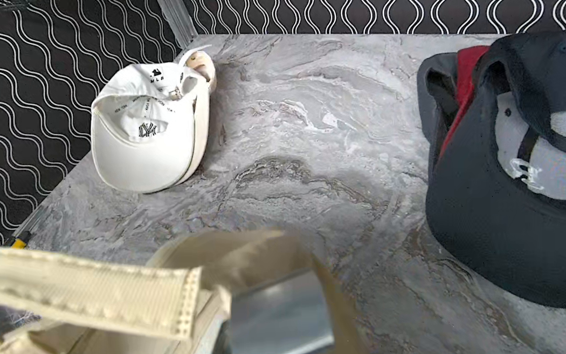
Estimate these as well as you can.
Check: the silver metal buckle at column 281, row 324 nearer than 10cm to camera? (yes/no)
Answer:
Yes.
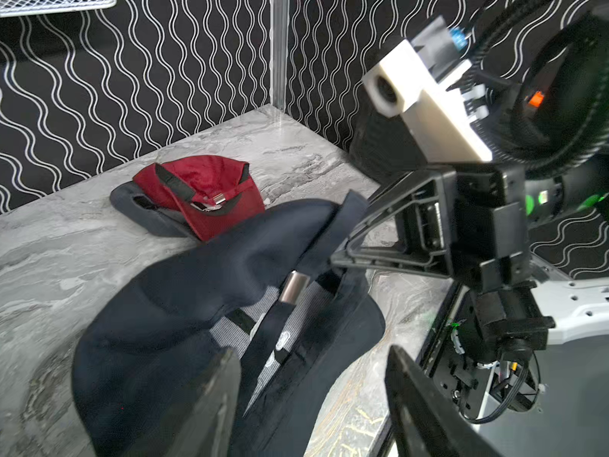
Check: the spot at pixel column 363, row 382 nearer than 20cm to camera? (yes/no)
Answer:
No.
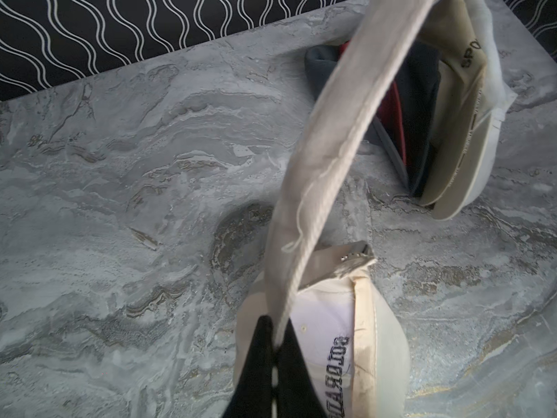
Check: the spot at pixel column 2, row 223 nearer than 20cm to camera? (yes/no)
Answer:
No.
